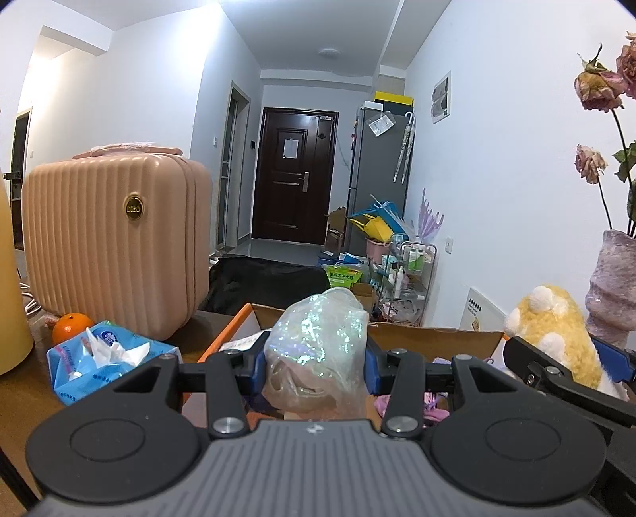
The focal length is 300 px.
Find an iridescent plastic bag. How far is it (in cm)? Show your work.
Position in the image: (314, 348)
Edge pixels: (264, 352), (364, 353)
Size in the image = sqrt((364 - 264)^2 + (353 - 352)^2) = 100 px
Actual size: about 4.1 cm
Depth = focal length * actual size / size in the image = 300 * 4.1 / 100 = 12.3 cm
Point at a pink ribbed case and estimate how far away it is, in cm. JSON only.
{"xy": [140, 275], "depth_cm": 29.5}
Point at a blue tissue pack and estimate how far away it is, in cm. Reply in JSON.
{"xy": [76, 376], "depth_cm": 19.8}
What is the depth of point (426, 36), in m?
2.017
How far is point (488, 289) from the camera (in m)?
1.147
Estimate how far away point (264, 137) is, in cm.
427.2
